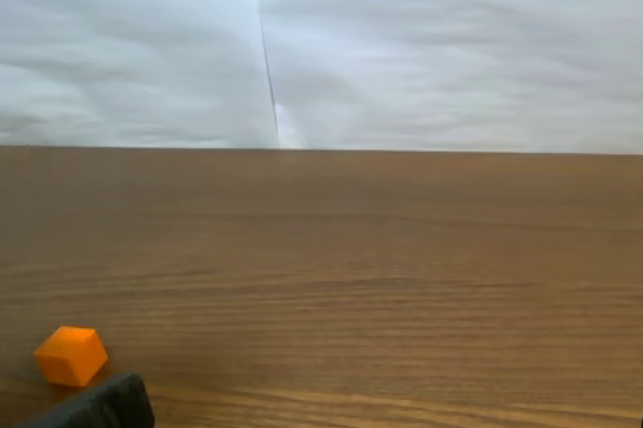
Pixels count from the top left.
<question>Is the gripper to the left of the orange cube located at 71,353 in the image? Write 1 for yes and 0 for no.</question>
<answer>0</answer>
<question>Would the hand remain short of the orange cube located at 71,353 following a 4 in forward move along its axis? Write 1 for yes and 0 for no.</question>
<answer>1</answer>
